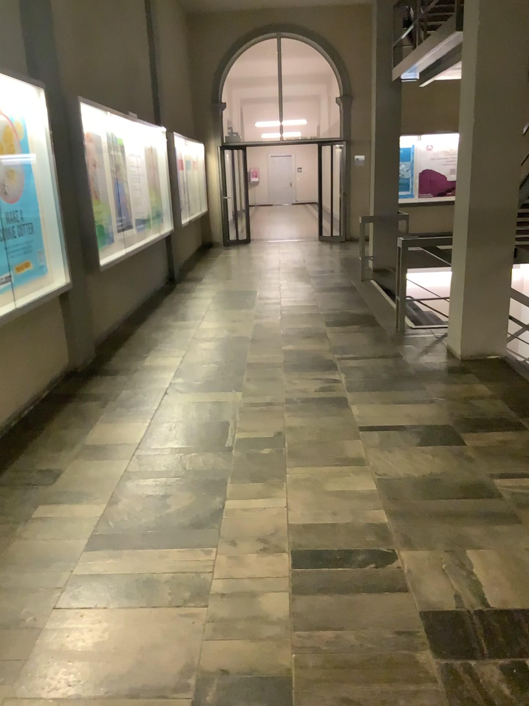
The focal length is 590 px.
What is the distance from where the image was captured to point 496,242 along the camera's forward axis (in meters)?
4.58

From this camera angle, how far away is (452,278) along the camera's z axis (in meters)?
4.70

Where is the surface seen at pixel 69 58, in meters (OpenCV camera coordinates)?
(-1.61, -2.37, 4.86)

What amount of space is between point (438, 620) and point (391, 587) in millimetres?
218

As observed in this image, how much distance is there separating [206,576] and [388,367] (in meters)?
2.74

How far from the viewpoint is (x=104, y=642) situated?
2008 mm

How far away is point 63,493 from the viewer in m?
2.98

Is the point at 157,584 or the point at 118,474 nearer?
the point at 157,584

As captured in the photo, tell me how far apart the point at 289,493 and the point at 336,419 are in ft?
3.13

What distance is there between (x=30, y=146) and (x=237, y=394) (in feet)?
7.29

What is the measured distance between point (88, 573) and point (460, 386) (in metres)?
2.92

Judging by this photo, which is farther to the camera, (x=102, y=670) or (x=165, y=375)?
(x=165, y=375)

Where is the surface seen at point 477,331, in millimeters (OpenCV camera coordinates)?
(1740, -117, 4793)

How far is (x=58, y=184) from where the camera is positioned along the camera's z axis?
14.6ft

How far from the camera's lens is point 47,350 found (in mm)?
4355

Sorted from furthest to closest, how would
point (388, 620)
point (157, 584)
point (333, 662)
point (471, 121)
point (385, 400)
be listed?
point (471, 121), point (385, 400), point (157, 584), point (388, 620), point (333, 662)

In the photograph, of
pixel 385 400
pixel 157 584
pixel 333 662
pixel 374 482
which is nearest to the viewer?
pixel 333 662

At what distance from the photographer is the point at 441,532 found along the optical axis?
2.54 m

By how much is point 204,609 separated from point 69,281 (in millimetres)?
3144

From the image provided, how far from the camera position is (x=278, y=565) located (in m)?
2.37

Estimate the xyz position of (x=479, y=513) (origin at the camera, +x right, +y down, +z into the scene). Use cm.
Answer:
(98, 76, 267)

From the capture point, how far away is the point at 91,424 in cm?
383

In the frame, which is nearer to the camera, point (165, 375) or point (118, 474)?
point (118, 474)
